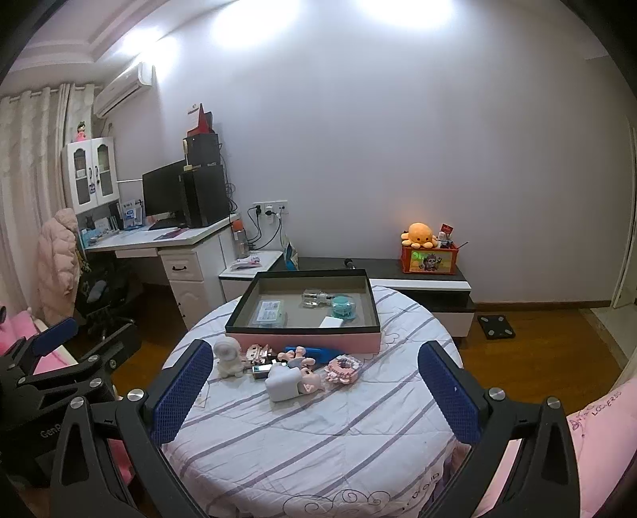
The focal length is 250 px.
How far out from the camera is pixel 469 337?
131.5cm

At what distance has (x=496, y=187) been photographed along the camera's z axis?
1180mm

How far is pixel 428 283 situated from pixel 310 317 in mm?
938

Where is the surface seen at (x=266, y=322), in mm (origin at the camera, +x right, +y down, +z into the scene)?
(-91, 95, 464)

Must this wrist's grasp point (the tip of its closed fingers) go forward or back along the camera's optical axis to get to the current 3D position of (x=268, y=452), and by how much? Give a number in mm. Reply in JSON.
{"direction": "forward", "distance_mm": 124}

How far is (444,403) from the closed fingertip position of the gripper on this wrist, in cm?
7.4

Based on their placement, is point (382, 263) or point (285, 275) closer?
point (285, 275)

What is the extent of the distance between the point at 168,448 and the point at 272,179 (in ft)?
4.983

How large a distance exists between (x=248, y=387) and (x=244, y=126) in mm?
1577

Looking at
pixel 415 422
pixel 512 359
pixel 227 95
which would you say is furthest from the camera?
pixel 227 95

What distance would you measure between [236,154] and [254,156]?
0.138 metres

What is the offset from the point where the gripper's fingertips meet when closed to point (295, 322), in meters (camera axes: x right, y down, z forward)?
(-0.040, 0.065, 0.384)

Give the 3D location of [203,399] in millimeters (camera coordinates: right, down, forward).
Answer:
(-178, 202, 330)

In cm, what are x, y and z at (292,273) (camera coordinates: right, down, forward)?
(-5.5, -0.1, 62.0)

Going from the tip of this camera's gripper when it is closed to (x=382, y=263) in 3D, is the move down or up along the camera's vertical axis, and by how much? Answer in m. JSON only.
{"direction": "up", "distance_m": 0.103}

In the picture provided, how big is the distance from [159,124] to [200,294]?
149.1cm

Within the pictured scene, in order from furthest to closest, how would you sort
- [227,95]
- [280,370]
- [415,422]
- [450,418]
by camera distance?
[227,95] > [280,370] > [415,422] > [450,418]

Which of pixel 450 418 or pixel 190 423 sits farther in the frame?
pixel 190 423

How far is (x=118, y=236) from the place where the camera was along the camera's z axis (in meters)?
1.619

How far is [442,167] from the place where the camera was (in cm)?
123.5

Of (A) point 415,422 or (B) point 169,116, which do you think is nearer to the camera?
(A) point 415,422

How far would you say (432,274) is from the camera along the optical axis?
130.4cm

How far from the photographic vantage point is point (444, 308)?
47.21 inches

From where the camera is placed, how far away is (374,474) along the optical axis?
0.213 meters

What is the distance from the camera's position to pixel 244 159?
57.74 inches

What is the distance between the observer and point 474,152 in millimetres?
1133

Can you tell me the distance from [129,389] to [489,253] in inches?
98.69
